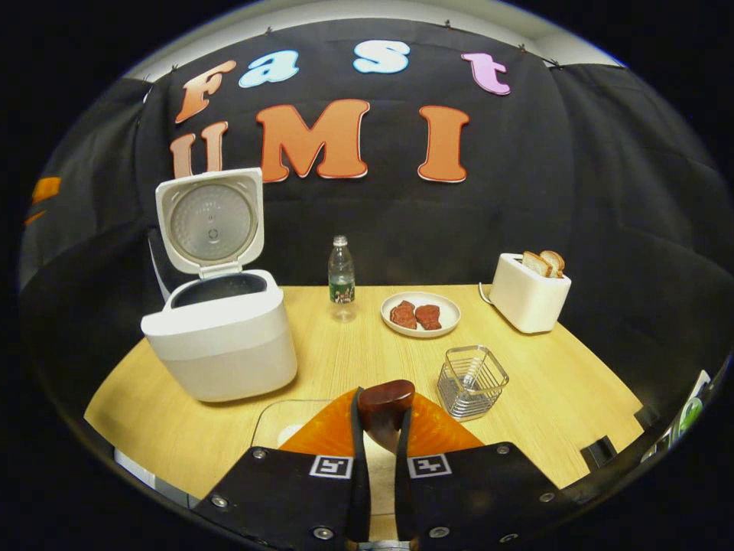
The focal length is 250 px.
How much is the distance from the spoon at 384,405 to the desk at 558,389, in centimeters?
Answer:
Around 41.3 centimeters, point to point.
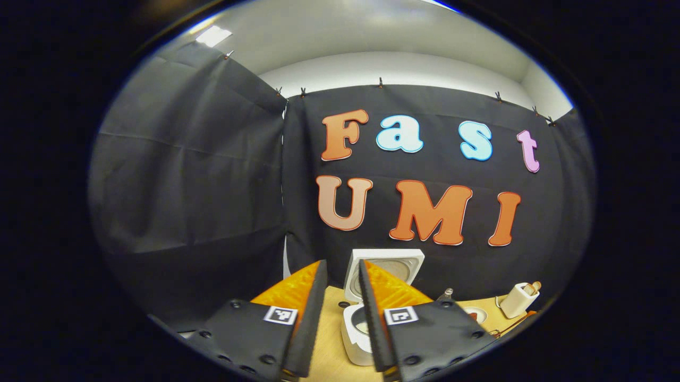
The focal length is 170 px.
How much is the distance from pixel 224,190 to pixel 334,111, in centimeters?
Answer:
Around 76.1 centimeters, point to point.
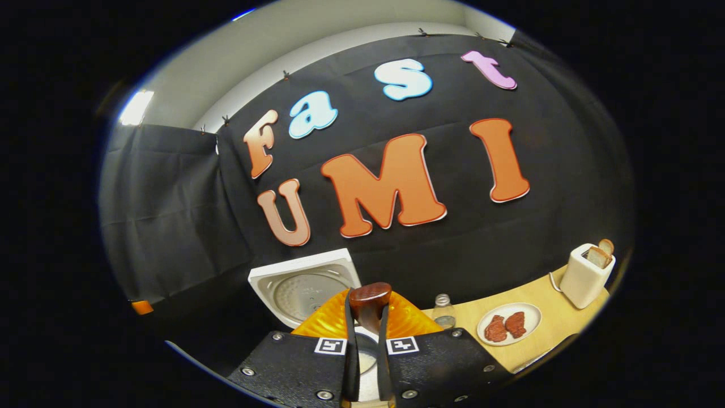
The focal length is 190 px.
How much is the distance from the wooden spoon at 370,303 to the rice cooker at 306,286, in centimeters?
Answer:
Around 26.4 centimeters, point to point.
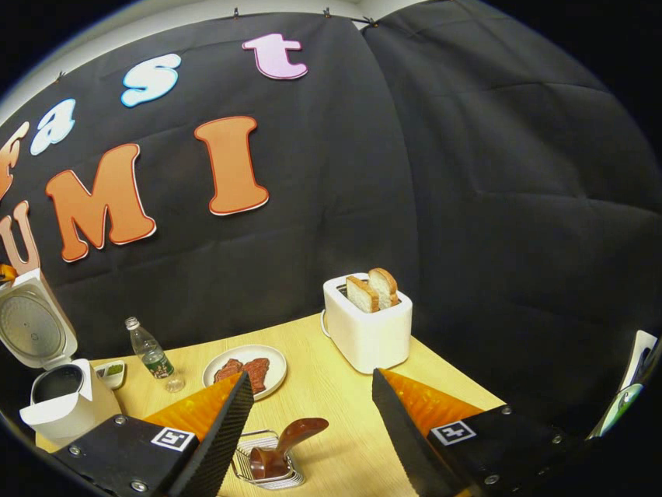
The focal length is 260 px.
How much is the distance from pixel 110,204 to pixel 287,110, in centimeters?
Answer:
Around 56.1 centimeters, point to point.
